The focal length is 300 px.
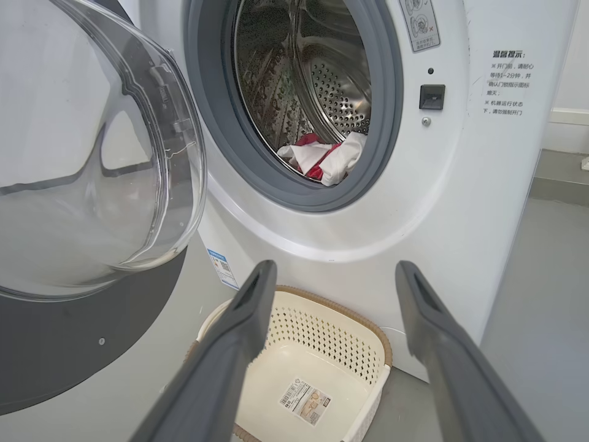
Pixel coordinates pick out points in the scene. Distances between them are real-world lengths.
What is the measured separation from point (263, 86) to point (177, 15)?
0.288m

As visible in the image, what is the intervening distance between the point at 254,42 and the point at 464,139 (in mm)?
544

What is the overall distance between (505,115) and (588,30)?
1011mm

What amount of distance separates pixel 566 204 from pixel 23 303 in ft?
4.055

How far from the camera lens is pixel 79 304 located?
1.029 feet

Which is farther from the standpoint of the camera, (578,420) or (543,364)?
(543,364)

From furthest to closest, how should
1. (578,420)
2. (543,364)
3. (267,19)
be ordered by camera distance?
1. (267,19)
2. (543,364)
3. (578,420)

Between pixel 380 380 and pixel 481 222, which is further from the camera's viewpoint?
pixel 380 380

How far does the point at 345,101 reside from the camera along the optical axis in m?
0.743

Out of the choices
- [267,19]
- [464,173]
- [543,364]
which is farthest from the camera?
[267,19]

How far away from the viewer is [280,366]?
0.578m

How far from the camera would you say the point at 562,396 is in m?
0.423

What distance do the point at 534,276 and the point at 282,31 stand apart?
2.648ft

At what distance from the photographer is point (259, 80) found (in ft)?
2.292

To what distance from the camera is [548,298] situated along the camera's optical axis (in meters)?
0.589

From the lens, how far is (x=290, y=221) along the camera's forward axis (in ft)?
1.655

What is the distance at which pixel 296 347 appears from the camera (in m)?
0.601

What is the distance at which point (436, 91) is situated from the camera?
27.1 cm

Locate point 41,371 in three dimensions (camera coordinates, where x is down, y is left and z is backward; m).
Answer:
(0.138, 0.232, -0.280)

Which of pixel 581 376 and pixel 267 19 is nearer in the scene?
pixel 581 376

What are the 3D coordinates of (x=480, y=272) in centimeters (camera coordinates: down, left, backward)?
(5.6, -20.3, -30.7)

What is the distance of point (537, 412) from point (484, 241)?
1.207 ft

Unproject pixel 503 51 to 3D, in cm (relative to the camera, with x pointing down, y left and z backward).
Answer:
(-12.6, -15.4, -21.4)
